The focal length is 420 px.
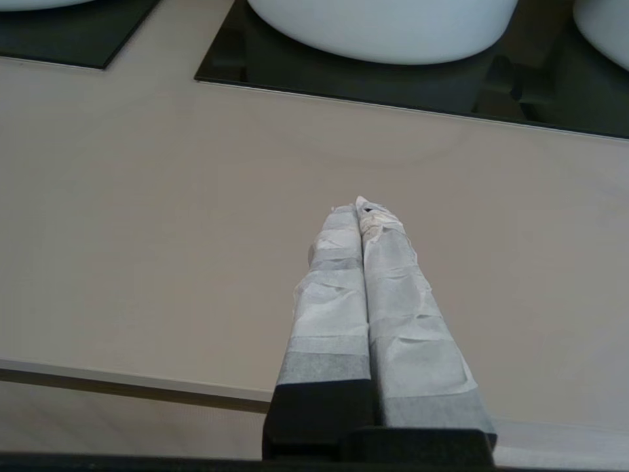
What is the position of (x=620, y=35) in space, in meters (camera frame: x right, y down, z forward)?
(0.310, -0.203, 0.415)

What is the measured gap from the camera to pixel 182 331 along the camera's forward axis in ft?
0.827

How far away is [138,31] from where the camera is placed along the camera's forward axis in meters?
0.429

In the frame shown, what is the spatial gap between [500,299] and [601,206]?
133 mm

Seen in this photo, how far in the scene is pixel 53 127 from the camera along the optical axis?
0.346 meters

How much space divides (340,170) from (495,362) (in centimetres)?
17.6

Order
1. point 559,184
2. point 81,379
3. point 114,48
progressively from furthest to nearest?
point 114,48
point 559,184
point 81,379

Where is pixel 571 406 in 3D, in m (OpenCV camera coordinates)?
(0.147, 0.098, 0.236)

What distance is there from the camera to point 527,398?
0.778 feet

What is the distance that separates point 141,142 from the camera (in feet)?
1.115

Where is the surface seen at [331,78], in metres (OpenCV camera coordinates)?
(0.016, -0.147, 0.394)

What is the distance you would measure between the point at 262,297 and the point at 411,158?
0.170 metres

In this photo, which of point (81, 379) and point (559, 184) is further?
point (559, 184)

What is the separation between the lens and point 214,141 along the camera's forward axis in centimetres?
34.5

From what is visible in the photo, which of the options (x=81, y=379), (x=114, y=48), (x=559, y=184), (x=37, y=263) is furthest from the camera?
(x=114, y=48)

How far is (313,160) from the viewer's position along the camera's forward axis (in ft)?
1.106

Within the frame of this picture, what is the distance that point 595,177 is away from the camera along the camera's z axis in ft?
1.122

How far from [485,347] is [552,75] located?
318 millimetres

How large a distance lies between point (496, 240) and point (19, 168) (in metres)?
0.357

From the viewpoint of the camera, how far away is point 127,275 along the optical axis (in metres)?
0.271

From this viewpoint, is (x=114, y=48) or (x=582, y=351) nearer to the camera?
(x=582, y=351)

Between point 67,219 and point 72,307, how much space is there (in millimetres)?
70

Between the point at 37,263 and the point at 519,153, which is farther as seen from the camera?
the point at 519,153
